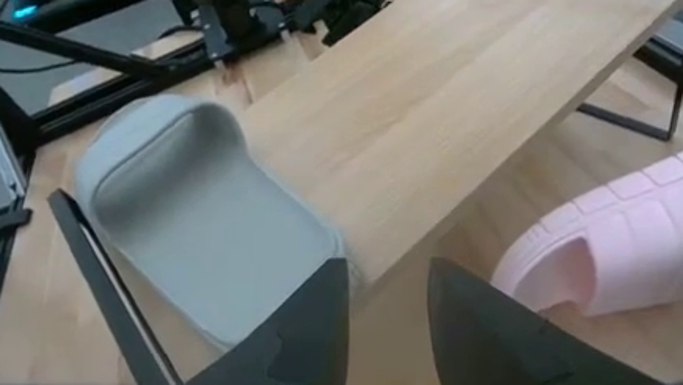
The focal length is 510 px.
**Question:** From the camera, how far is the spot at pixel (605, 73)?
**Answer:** Approximately 30.5cm.

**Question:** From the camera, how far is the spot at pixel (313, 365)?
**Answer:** Approximately 6.3cm.

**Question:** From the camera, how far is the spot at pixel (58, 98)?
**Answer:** Approximately 84.2cm.

